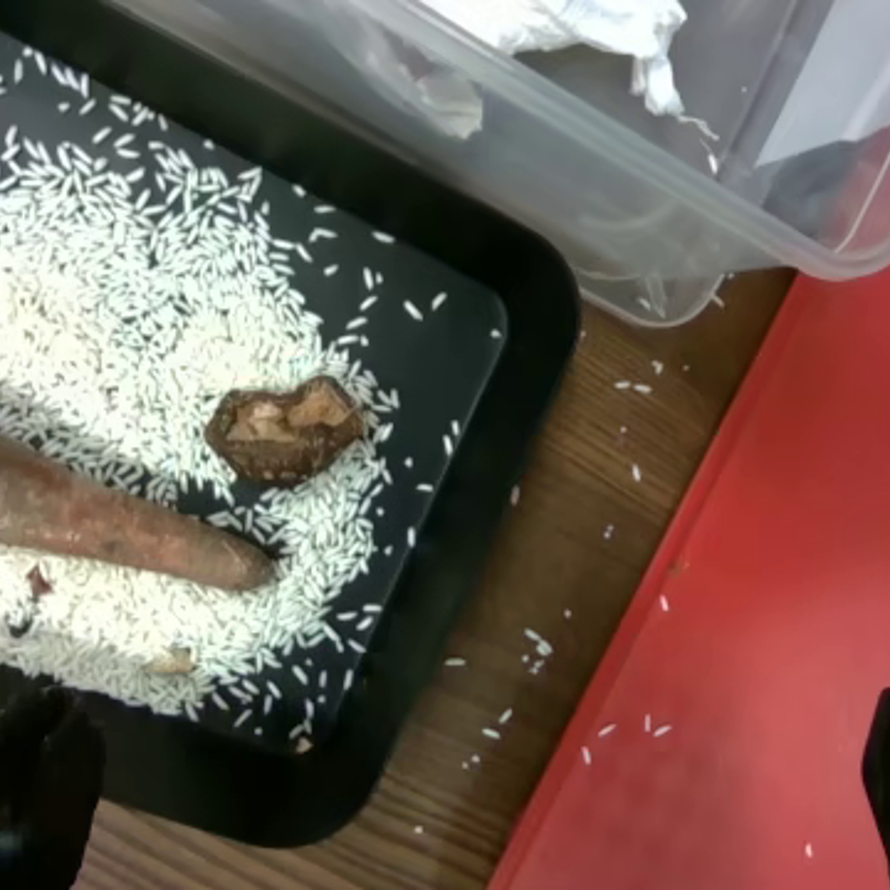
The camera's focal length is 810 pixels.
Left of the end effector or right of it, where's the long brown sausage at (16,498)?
left
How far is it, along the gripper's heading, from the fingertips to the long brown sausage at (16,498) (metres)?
0.112 m
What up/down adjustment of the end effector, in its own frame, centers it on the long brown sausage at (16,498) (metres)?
0.032 m down
